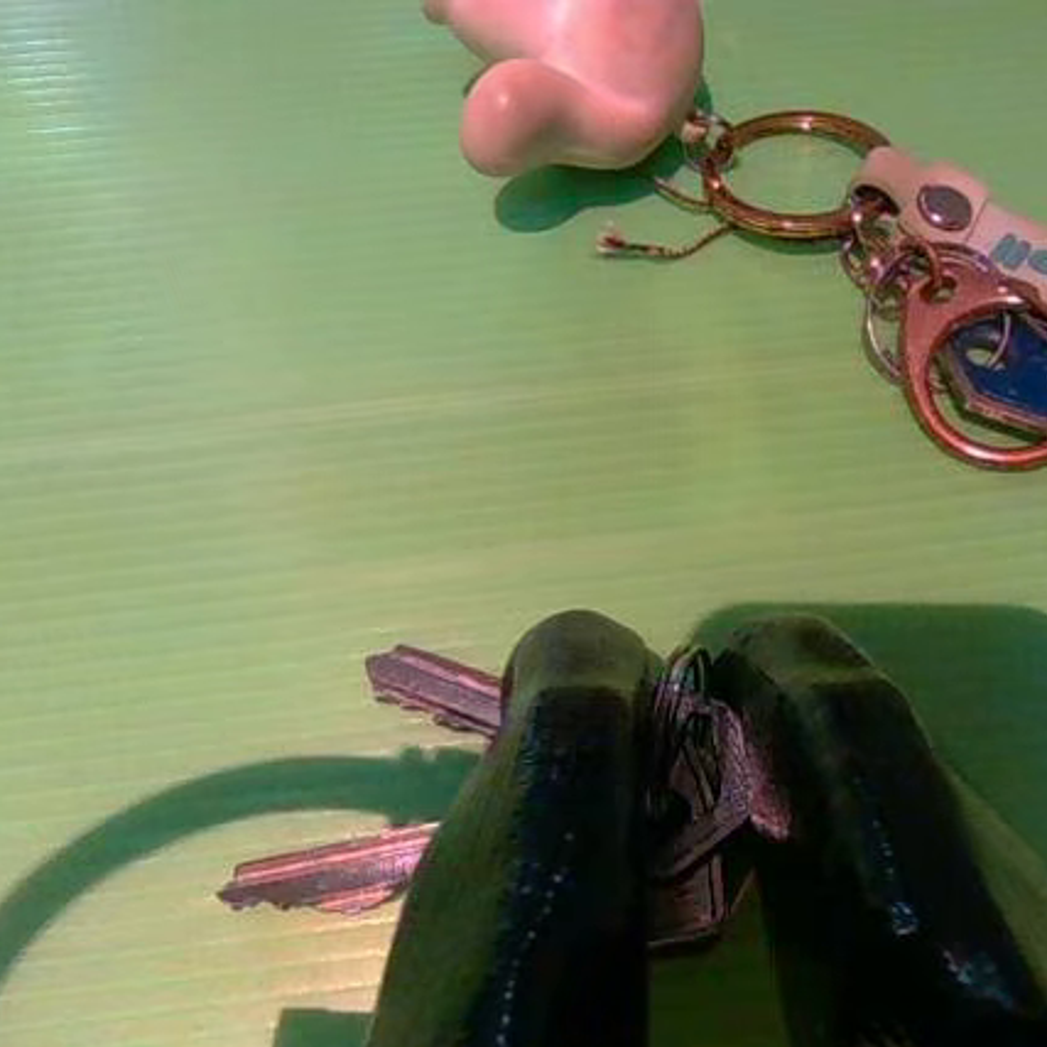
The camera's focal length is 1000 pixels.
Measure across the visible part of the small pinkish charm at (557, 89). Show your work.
True size ≈ 3.0 cm
Opposite edges: (469, 89), (695, 89)
Size in pixels = 695 − 469 = 226 px
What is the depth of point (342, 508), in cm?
11.9
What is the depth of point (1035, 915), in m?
0.064
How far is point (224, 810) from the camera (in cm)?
10.4
